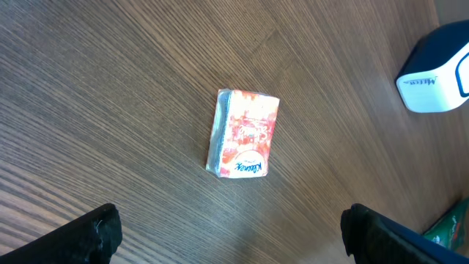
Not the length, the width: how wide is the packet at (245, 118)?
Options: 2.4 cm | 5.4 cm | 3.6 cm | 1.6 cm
5.4 cm

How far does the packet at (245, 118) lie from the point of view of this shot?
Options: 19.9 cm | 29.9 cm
19.9 cm

